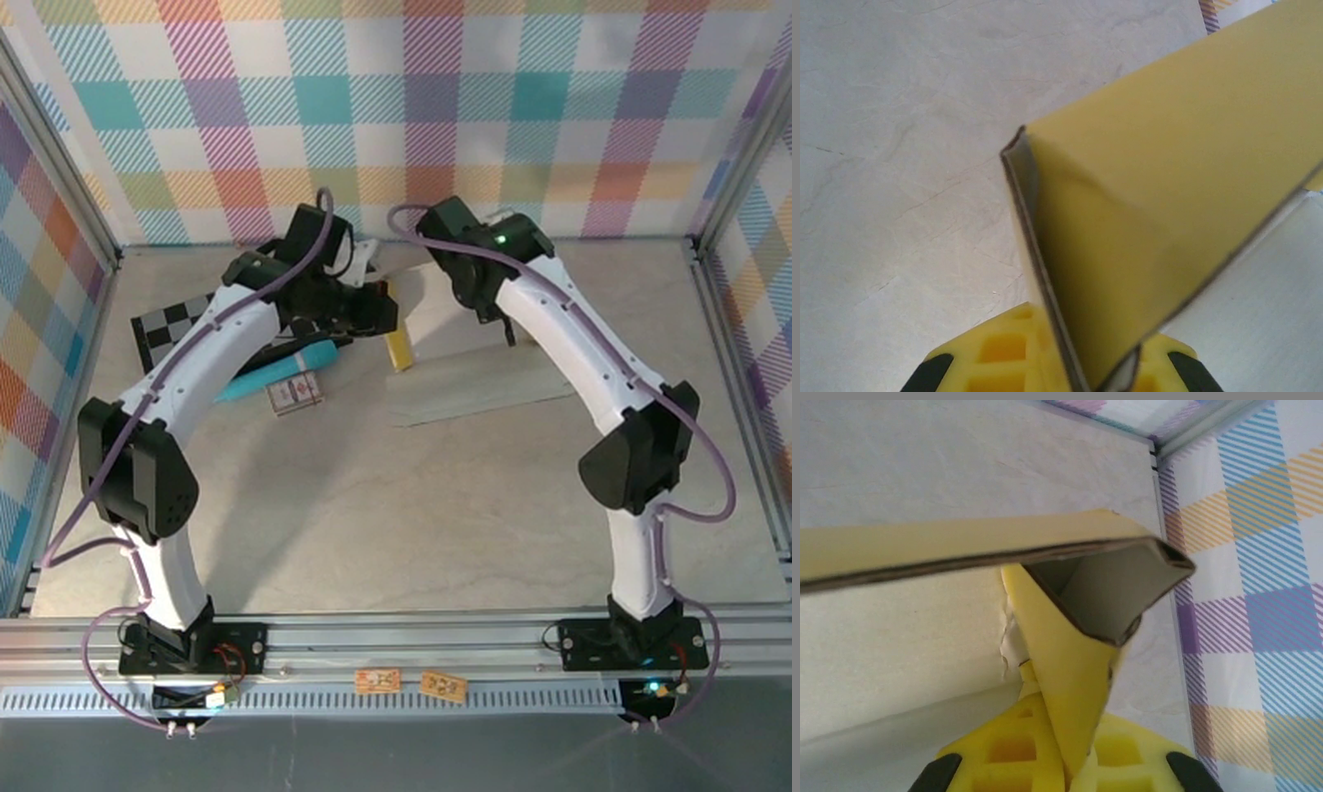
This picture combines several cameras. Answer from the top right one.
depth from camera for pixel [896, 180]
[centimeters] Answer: approx. 26.9 cm
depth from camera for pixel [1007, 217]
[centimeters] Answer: approx. 32.2 cm
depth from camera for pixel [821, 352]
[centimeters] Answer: approx. 23.3 cm
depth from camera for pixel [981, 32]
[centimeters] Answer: approx. 32.1 cm
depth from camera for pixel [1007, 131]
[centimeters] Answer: approx. 32.9 cm
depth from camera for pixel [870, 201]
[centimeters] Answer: approx. 25.7 cm
